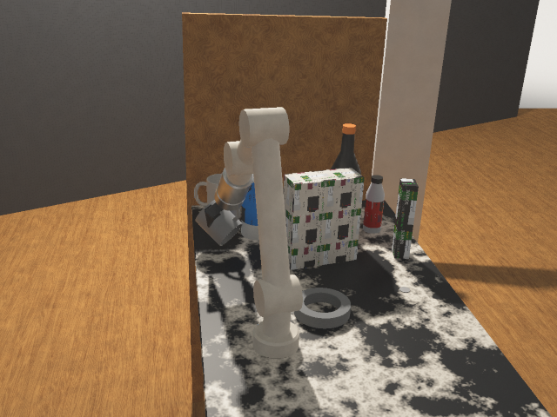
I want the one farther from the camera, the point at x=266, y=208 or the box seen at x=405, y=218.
The box seen at x=405, y=218.
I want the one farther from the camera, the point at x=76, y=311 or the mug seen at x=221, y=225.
The point at x=76, y=311.
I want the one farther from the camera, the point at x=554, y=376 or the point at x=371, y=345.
The point at x=554, y=376.
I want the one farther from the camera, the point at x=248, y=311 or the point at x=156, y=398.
The point at x=156, y=398.
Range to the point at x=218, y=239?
Approx. 4.8 ft.
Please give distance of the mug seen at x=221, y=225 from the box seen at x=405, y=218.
Approx. 1.4 ft.
